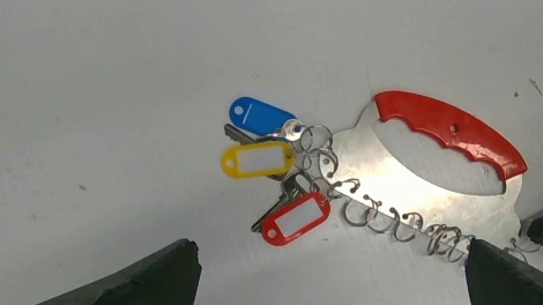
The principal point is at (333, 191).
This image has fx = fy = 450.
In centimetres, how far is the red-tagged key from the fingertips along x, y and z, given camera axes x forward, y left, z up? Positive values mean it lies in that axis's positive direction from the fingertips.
[15.4, 2.7, -0.2]
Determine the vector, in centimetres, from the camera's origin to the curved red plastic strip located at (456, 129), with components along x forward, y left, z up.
[31.7, -8.7, 4.3]
